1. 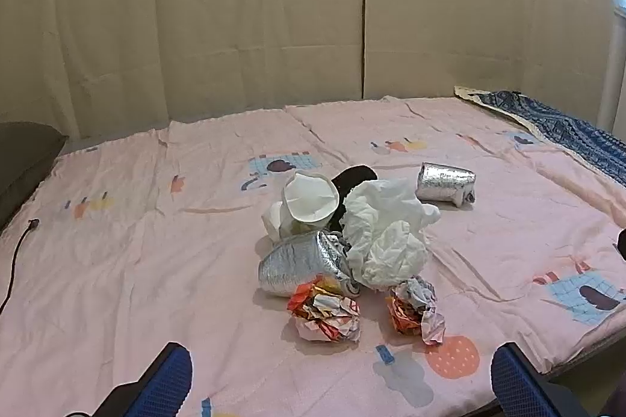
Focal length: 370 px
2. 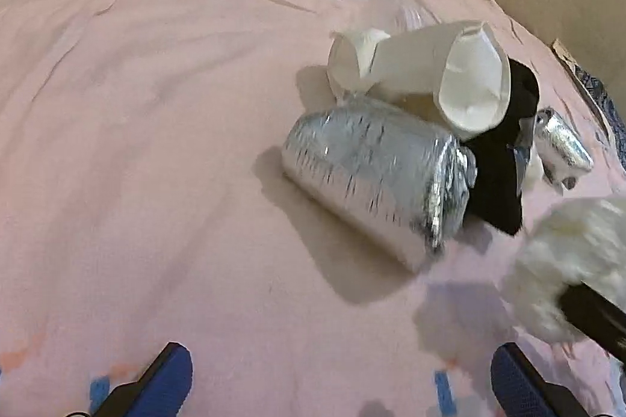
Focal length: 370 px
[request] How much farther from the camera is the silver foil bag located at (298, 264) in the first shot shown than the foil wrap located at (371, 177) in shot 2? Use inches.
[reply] 6.4 inches
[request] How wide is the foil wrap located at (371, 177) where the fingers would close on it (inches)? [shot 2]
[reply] Roughly 2.2 inches
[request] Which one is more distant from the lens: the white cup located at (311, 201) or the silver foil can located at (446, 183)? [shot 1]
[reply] The silver foil can
